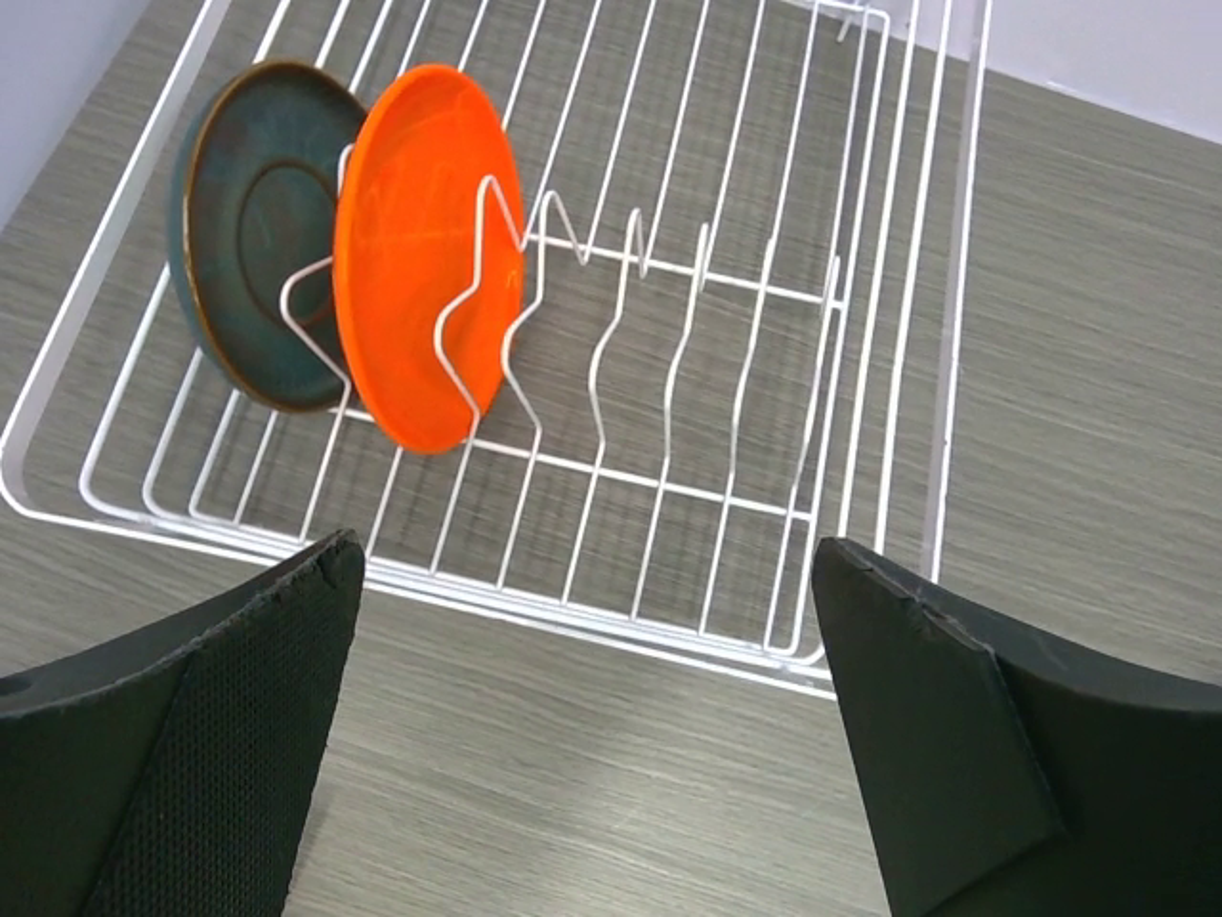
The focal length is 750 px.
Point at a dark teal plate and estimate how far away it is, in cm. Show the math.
Position in the image: (252, 186)
Opposite edges: (248, 391), (275, 62)
Size in the image = sqrt((275 - 248)^2 + (391 - 62)^2) = 330 px
Actual size: about 12.6 cm
Distance = focal length * actual size / size in the image = 750 * 12.6 / 330 = 28.6 cm
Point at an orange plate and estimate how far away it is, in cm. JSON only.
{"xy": [430, 142], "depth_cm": 28.3}
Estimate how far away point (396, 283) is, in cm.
27.8
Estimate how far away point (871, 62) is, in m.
0.436
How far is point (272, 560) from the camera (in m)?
0.343
